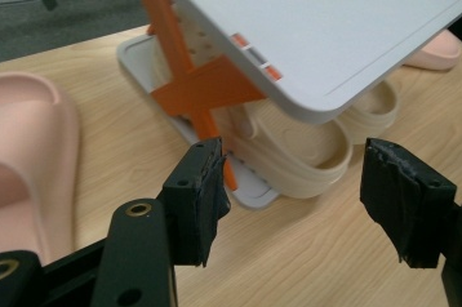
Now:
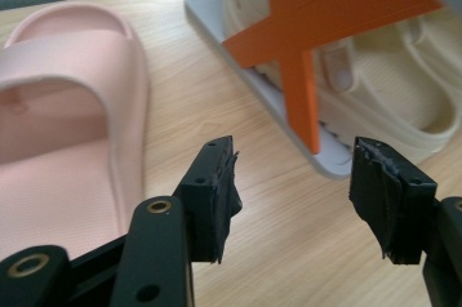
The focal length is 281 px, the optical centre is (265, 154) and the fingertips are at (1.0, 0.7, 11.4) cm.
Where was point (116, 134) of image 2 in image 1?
[37, 195]
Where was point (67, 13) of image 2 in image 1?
out of view
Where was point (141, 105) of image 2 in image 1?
[71, 160]
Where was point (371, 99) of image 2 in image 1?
[271, 144]
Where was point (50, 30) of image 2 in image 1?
out of view
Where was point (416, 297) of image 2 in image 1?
out of view
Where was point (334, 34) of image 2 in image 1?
[230, 99]
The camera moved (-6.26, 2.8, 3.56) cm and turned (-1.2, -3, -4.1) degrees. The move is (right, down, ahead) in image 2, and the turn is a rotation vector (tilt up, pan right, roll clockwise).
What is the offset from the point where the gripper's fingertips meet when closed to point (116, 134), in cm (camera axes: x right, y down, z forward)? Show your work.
Same point in image 1: (37, 195)
Lens distortion: small
Without the rotation = (37, 195) rotated by (1.2, 3, 4.1) degrees = (59, 172)
Disparity in x = 59 - 116 = -57 px
Pixels from centre = 59 - 265 = -206 px
Depth = (focal length · move right - pixels from centre · move ahead) / disparity = (281 · (-6.26) - (-206) · 3.56) / (-57) = (-1759.06 - (-733.36)) / (-57) = -1025.7 / (-57) = 18.0 cm
Right of the camera ≈ -9.6 cm
Down from the camera ≈ -1.4 cm
From the fingertips = (right, down, depth) - fingertips = (-9.6, -1.4, 18.0) - (1.0, 0.7, 11.4) = (-10.6, -2.1, 6.6) cm
Between the fingers? no
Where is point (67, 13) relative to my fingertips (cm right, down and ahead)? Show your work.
Same point in image 1: out of view, so can't triangulate
Depth by eye ≈ 22.6 cm
Right of the camera ≈ -16.1 cm
Down from the camera ≈ -11.5 cm
From the fingertips = (right, down, depth) - fingertips = (-16.1, -11.5, 22.6) - (1.0, 0.7, 11.4) = (-17.1, -12.2, 11.2) cm
Between the fingers? no
